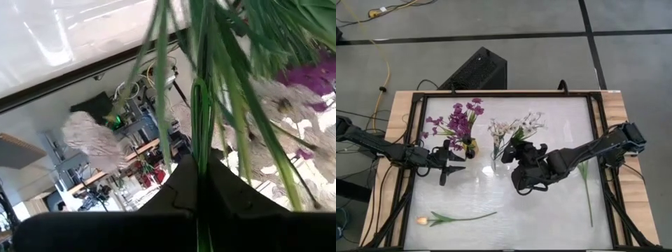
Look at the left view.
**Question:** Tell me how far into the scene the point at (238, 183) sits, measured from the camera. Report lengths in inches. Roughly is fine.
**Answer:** 3

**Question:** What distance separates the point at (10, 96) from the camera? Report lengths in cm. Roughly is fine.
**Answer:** 43

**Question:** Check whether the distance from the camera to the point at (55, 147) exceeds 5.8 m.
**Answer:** No

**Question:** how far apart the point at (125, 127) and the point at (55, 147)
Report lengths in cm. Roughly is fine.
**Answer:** 95

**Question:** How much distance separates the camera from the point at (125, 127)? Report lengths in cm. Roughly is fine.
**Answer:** 317

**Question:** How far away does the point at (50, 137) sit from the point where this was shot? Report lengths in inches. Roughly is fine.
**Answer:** 122

